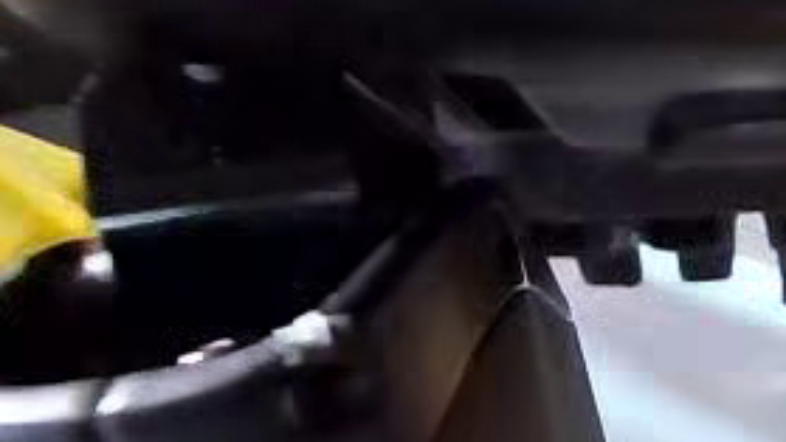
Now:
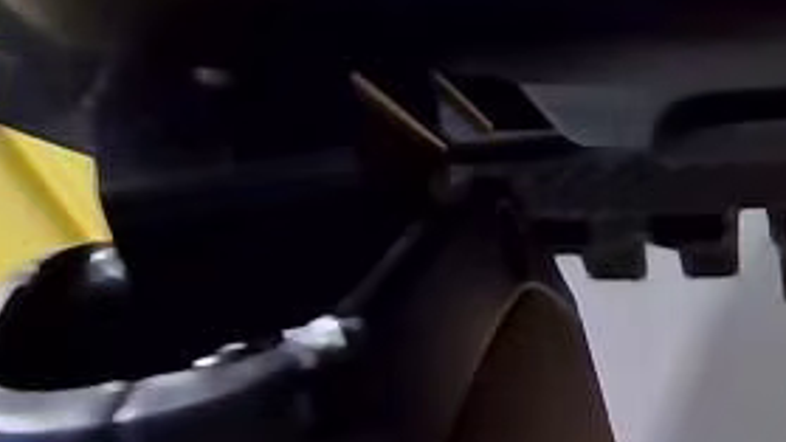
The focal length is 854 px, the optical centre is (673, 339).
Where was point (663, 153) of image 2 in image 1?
on the gripper
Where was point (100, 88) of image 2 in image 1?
on the gripper
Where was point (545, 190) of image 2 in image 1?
on the gripper
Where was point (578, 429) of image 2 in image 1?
on the gripper
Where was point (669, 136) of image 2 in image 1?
on the gripper
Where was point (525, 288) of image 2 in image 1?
on the gripper
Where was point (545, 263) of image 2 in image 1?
on the gripper
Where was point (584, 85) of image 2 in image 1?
on the gripper
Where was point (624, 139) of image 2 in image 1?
on the gripper
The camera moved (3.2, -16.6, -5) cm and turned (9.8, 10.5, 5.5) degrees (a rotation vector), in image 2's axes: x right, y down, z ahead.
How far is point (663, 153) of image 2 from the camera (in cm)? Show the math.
Same point in image 1: it moves with the camera, so can't triangulate
Depth by eye ≈ 7.2 cm
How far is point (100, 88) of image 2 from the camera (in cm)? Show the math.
Same point in image 1: it moves with the camera, so can't triangulate
Depth by eye ≈ 6.6 cm
